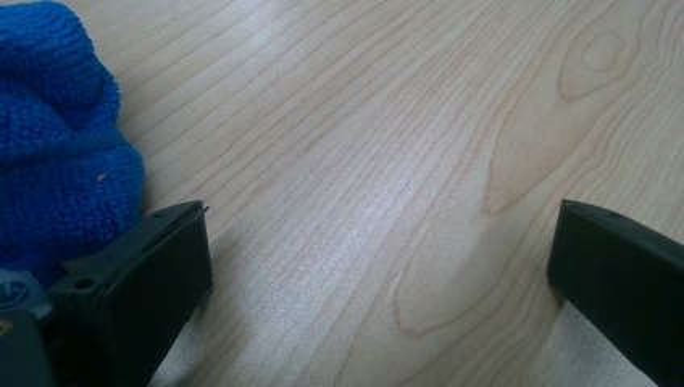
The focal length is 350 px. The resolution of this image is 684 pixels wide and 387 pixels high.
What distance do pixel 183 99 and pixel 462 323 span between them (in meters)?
0.115

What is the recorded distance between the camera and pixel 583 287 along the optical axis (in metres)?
0.075

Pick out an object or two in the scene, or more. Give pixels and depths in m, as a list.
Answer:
- blue cloth [57,136]: 0.083 m

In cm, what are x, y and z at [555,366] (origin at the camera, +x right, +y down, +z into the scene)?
(5.3, 4.3, 8.6)

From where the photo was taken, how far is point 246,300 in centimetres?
9.3

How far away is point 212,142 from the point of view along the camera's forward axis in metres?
0.115

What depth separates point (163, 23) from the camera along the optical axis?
141 mm

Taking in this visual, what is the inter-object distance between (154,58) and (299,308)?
0.109 m

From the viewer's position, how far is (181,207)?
7.8cm

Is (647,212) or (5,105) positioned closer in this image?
(5,105)

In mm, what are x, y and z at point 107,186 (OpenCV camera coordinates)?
(-61, -2, 90)

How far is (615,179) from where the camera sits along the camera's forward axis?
4.28 inches

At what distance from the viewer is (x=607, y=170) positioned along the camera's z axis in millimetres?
110

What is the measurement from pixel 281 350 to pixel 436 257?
0.157 feet

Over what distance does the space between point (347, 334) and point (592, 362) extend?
6.1 cm

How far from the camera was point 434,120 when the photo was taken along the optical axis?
4.68 inches

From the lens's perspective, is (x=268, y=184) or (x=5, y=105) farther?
(x=268, y=184)

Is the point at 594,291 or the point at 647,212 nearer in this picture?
the point at 594,291
